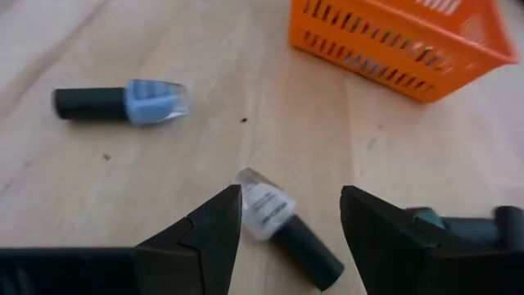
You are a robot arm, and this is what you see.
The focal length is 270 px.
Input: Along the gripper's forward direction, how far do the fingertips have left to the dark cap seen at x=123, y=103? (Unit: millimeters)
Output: 38 millimeters forward.
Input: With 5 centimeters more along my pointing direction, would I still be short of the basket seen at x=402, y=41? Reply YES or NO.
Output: YES
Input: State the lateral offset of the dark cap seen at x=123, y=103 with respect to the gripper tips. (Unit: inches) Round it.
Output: For the dark cap seen at x=123, y=103: 3 inches to the left.
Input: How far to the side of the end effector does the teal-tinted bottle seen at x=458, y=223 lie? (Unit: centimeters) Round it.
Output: 9 centimeters to the right, more or less.
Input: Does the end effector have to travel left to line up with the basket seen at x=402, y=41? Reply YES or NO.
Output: NO
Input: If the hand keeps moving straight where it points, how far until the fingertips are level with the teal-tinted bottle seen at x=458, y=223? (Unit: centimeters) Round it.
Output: Still 2 centimeters.
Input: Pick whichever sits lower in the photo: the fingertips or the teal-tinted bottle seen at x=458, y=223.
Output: The teal-tinted bottle seen at x=458, y=223 is lower in the photo.
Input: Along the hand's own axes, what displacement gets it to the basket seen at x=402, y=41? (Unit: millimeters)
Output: Using the gripper's own axes, the move from the fingertips to the basket seen at x=402, y=41 is 80 millimeters to the right, 61 millimeters up and 92 millimeters forward.
